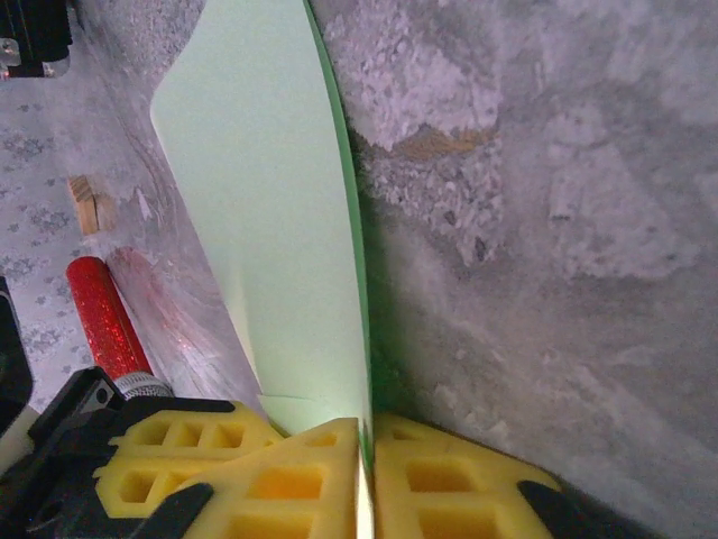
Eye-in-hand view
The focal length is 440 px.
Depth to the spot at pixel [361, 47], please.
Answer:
2.8 inches or so.
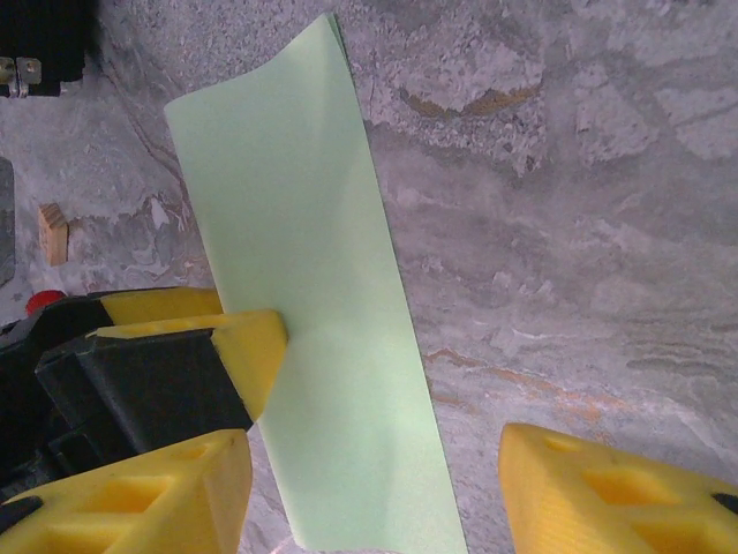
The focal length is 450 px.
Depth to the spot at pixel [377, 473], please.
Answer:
7.2 inches or so.
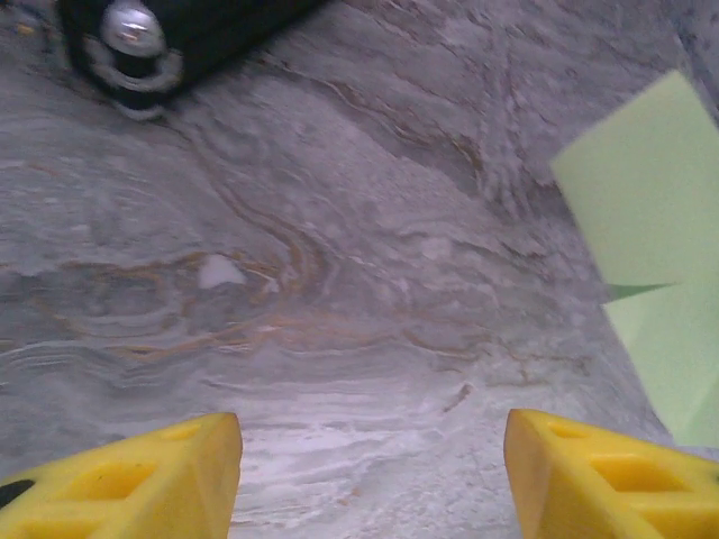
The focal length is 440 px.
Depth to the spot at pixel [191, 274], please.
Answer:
8.6 inches or so.
